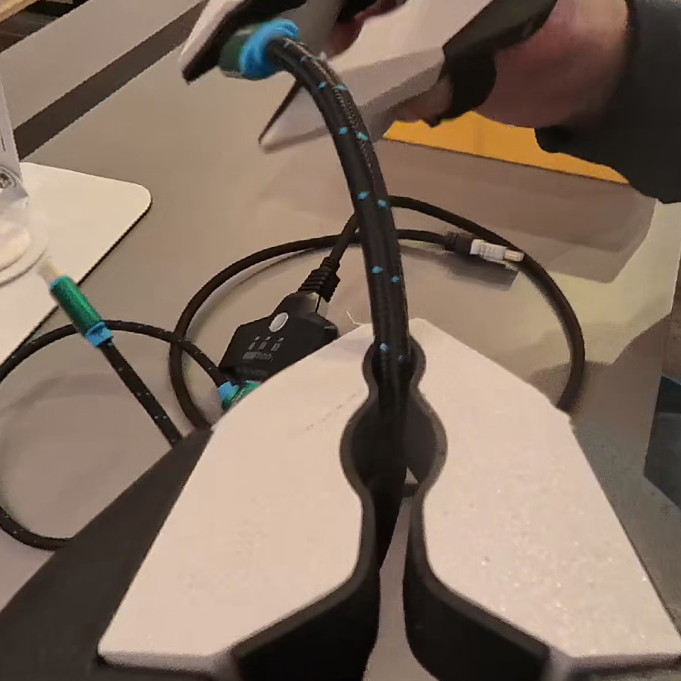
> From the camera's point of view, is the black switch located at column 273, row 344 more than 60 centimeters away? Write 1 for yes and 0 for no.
0
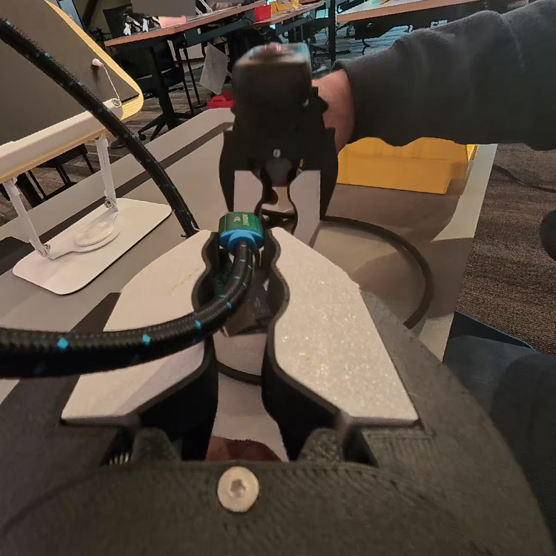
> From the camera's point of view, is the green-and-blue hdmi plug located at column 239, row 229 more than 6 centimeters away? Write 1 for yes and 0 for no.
1
